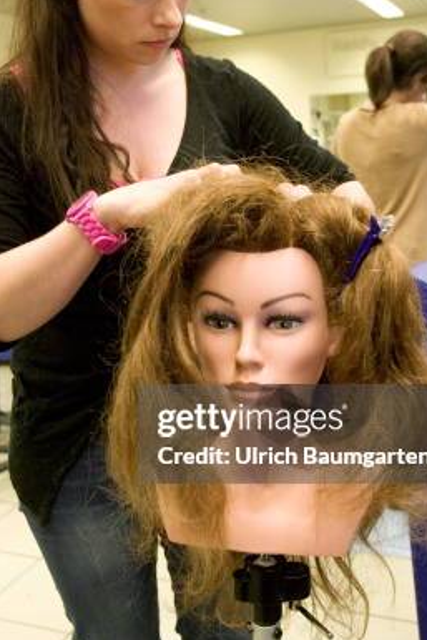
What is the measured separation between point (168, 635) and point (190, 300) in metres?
1.67

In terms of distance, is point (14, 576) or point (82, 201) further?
point (14, 576)

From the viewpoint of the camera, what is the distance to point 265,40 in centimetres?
1129

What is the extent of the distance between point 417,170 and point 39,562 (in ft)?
5.78

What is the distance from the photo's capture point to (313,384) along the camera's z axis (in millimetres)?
657

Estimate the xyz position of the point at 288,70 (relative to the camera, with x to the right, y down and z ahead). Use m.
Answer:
(1.15, -3.82, 11.25)

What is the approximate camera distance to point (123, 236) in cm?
65

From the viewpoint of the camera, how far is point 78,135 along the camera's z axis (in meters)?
0.80

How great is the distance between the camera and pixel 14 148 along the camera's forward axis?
81 cm

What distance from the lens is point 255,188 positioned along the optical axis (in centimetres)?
68

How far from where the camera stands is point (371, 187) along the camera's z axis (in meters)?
2.39

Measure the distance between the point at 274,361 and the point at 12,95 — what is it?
429 mm

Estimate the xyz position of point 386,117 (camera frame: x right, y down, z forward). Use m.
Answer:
(0.54, -0.64, 2.31)

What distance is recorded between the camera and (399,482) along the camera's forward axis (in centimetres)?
65

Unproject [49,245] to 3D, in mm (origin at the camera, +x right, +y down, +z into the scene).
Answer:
(-143, -65, 647)

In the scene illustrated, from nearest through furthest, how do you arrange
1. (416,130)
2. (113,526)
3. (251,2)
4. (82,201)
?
(82,201) < (113,526) < (416,130) < (251,2)

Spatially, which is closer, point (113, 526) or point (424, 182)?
point (113, 526)

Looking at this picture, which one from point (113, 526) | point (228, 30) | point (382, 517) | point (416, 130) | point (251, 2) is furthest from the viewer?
point (228, 30)

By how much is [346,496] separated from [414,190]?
1.82 m

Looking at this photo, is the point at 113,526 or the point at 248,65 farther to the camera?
the point at 248,65

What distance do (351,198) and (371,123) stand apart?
5.63 ft

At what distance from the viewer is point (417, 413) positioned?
647 mm

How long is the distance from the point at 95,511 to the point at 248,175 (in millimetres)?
464
